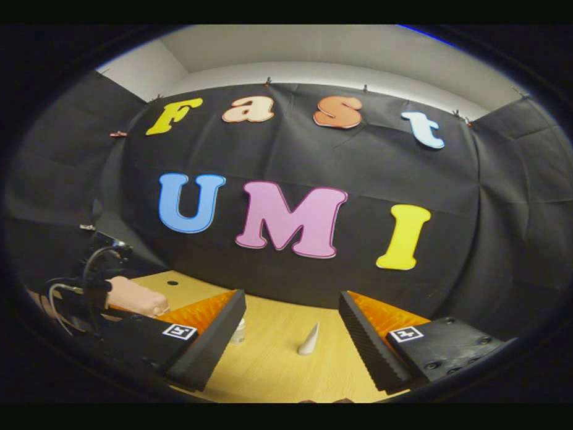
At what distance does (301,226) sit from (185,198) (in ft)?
1.66

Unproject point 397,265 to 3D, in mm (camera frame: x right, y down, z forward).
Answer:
(427, 214, 601)

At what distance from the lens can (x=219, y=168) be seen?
69.3 centimetres

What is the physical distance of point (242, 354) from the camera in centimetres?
35.2

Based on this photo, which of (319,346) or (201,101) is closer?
(319,346)

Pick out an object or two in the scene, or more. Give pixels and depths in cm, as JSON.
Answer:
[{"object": "small white cone", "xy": [309, 341], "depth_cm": 37.3}]

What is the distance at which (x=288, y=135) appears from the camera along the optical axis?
25.44 inches

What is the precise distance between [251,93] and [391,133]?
0.66 m

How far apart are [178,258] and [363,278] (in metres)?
0.81

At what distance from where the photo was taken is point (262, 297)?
709 millimetres

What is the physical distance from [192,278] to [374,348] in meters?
0.96

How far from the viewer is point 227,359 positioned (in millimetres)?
309

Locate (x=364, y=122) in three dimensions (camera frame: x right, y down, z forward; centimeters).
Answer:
(30.7, -43.5, 61.0)

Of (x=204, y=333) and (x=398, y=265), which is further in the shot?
(x=398, y=265)

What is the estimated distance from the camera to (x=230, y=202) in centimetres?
69.0

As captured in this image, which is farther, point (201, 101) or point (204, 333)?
point (201, 101)

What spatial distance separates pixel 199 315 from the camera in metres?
0.09

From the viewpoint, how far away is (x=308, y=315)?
25.12 inches
